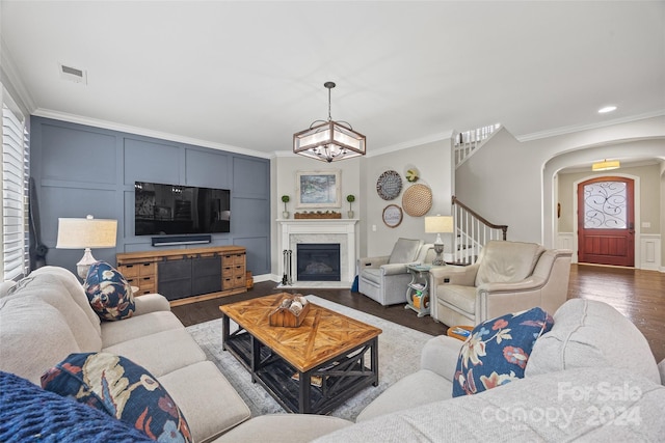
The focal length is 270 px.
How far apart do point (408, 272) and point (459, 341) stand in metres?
2.35

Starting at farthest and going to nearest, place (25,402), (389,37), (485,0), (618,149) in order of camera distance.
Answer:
(618,149), (389,37), (485,0), (25,402)

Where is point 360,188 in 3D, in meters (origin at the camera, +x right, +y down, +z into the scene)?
(0.53, -0.63, 5.08)

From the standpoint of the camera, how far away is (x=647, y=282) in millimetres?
4641

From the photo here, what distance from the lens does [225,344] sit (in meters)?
2.32

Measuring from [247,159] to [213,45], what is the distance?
3.04 meters

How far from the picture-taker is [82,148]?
345 centimetres

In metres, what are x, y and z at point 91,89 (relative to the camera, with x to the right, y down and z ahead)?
(-2.43, -1.33, 2.69)

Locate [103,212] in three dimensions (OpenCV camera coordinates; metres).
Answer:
(-3.10, -0.13, 3.60)

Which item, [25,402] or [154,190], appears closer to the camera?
[25,402]

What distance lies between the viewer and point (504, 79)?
254 cm

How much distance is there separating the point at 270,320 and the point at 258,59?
2059mm

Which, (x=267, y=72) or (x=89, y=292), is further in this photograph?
(x=267, y=72)

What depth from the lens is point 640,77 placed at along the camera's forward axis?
8.17ft

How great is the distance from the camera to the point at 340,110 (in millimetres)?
3223

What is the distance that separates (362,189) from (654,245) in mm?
6445

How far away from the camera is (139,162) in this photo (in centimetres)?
387

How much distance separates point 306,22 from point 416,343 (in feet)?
9.00

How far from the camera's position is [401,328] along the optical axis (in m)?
2.83

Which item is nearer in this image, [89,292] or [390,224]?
[89,292]

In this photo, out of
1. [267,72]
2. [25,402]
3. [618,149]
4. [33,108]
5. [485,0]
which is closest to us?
[25,402]

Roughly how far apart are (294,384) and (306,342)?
1.19ft

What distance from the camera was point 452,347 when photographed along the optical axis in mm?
1344
